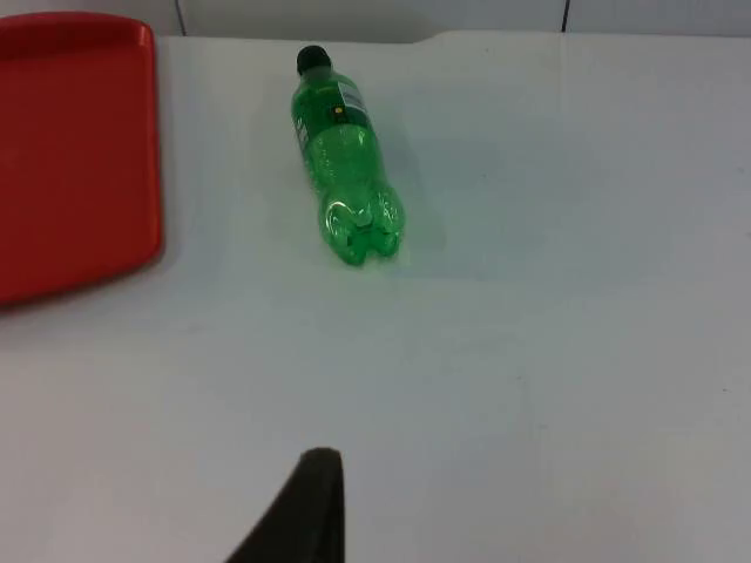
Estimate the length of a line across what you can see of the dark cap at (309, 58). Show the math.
Real size ≈ 2.7 cm
Opposite edges: (297, 62), (327, 54)
Apparent size = √((327 − 297)² + (62 − 54)²) = 31 px
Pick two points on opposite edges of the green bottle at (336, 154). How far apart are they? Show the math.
Real size ≈ 5.7 cm
Opposite edges: (306, 162), (378, 144)
Apparent size = √((378 − 306)² + (162 − 144)²) = 74 px
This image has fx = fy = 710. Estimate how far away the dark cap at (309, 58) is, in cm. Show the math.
Distance = focal length × real size ÷ apparent size = 710 × 2.7 ÷ 31 = 61.8 cm
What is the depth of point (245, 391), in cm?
45.4
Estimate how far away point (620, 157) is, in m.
0.583
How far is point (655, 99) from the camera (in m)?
0.633
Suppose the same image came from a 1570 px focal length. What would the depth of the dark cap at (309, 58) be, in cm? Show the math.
Distance = focal length × real size ÷ apparent size = 1570 × 2.7 ÷ 31 = 136.7 cm
